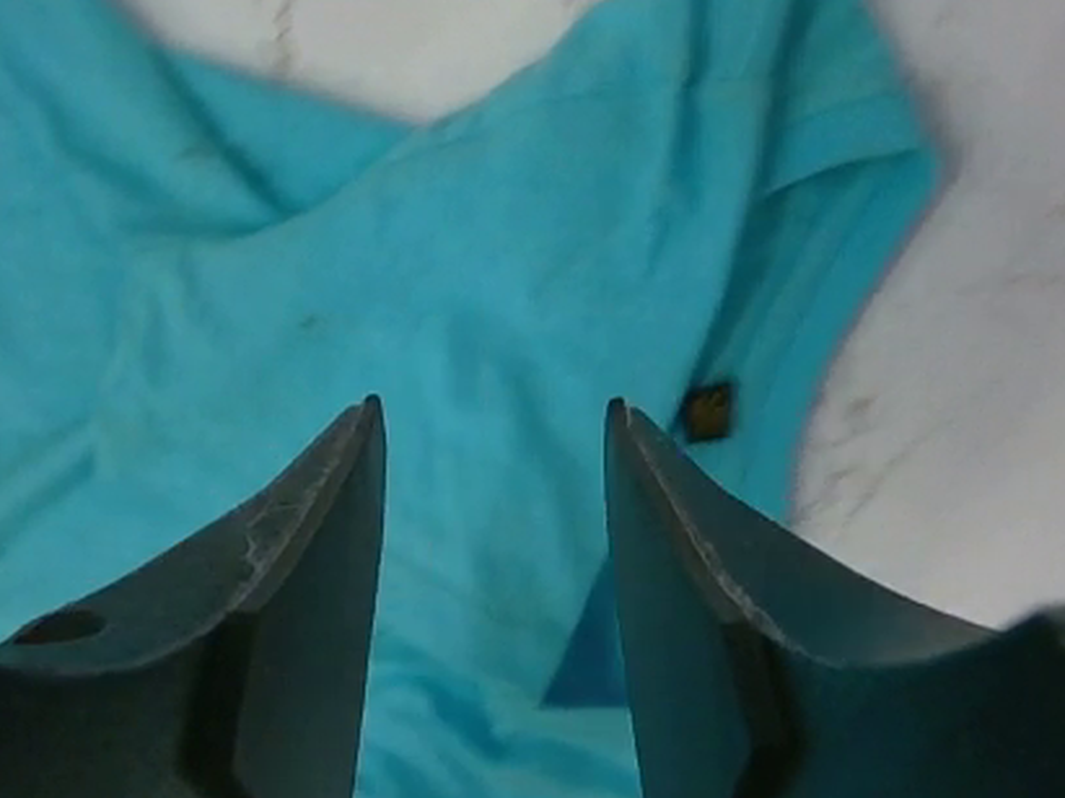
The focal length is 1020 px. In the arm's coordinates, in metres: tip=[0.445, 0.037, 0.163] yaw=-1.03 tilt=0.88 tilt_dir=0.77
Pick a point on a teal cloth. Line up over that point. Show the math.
Teal cloth: at (34, 278)
Spot straight below the gripper: (633, 359)
Gap right in the picture ≈ -0.210 m
Gap up in the picture ≈ 0.025 m
Picture right, in the arm's axes = (cos(yaw), sin(yaw)) = (cos(-1.03), sin(-1.03)) = (0.515, -0.857)
Picture up, in the arm's axes = (-sin(yaw), cos(yaw)) = (0.857, 0.515)
Move = gap right × picture right + gap up × picture up = -0.210 × (0.515, -0.857) + 0.025 × (0.857, 0.515) = (-0.087, 0.193) m
Target = tip + move = (0.445, 0.037) + (-0.087, 0.193) = (0.358, 0.230) m
Distance to move = √((-0.087)² + 0.193²) = 0.212 m
Lined up already (within 0.02 m)? 0.212 ≥ 0.02, so no
